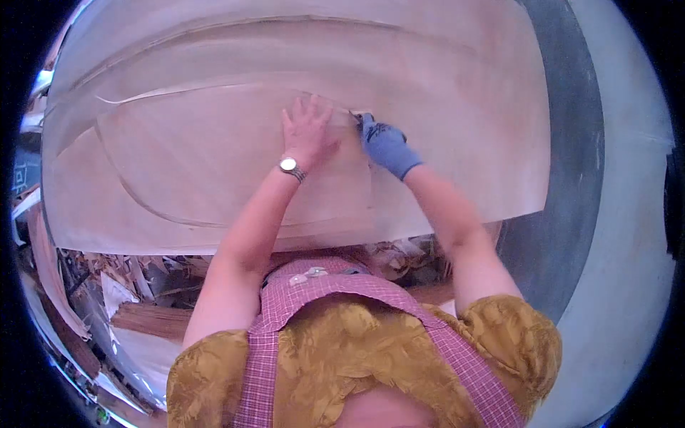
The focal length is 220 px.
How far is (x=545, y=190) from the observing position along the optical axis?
2.692 feet

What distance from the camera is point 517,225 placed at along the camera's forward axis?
1.581m

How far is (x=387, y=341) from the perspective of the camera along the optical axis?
7.05 inches

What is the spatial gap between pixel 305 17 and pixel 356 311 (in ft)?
1.958

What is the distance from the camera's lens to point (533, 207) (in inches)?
31.91

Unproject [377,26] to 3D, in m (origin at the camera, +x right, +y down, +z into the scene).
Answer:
(0.078, -0.466, 0.425)

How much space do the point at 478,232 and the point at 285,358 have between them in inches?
13.23

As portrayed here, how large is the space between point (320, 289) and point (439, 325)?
15.0 cm

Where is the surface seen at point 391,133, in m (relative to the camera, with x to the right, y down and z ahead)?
(0.090, -0.146, 0.425)

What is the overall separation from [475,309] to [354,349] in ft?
0.487

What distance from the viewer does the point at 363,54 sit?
439mm

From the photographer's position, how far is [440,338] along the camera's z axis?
19.4 cm

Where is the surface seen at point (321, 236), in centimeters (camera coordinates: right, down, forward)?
(-6.7, 8.1, 56.4)

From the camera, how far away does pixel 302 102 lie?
0.419m

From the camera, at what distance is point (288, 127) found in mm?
396

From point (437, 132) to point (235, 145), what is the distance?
1.677 feet

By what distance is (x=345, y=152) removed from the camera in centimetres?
49.7
